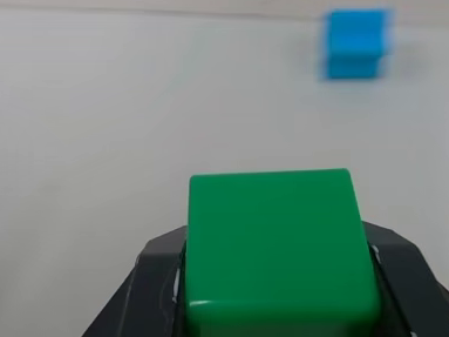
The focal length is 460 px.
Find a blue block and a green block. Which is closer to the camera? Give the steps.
Blue block: pixel (355, 47), depth: about 22.8 cm
Green block: pixel (283, 302), depth: about 6.7 cm
Comparison: 6.7 < 22.8
Closer: green block
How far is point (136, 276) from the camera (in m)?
0.07
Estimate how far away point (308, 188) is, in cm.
7.9
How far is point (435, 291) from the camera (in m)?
0.06
